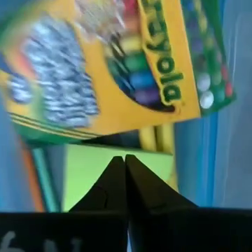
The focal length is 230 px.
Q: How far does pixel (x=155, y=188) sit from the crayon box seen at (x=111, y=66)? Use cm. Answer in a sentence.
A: In the real scene, the crayon box seen at (x=111, y=66) and pixel (x=155, y=188) are separated by 5.8 cm, point to point.
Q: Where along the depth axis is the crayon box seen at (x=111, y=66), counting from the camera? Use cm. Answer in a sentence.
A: Measured from the camera, the crayon box seen at (x=111, y=66) is 10.2 cm away.
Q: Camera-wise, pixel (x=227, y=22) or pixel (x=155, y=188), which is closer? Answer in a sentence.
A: Pixel (x=227, y=22) and pixel (x=155, y=188) differ in depth, and the closer of them is pixel (x=155, y=188).
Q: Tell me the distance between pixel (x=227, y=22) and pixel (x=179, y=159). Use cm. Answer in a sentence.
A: Pixel (x=227, y=22) and pixel (x=179, y=159) sit about 10.1 cm from each other.
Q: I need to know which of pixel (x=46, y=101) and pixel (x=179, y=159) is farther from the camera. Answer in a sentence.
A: Measured from the camera, the farther of pixel (x=46, y=101) and pixel (x=179, y=159) is pixel (x=179, y=159).
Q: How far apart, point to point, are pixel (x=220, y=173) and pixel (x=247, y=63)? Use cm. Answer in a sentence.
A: The distance separating pixel (x=220, y=173) and pixel (x=247, y=63) is roughly 8.8 cm.
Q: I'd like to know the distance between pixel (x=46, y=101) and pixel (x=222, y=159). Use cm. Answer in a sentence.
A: A string stretched from pixel (x=46, y=101) to pixel (x=222, y=159) would measure 14.9 cm.
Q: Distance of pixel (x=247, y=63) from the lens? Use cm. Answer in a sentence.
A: The camera is separated from pixel (x=247, y=63) by 17.4 cm.
